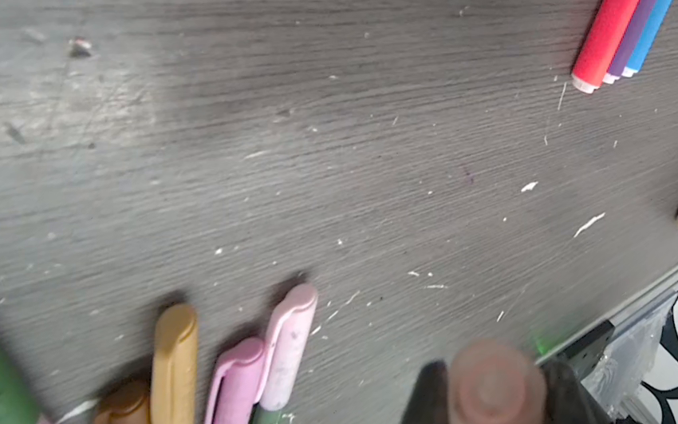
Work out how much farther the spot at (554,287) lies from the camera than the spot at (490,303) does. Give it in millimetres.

54

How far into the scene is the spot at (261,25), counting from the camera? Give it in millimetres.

160

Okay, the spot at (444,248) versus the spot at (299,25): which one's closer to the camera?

spot at (299,25)

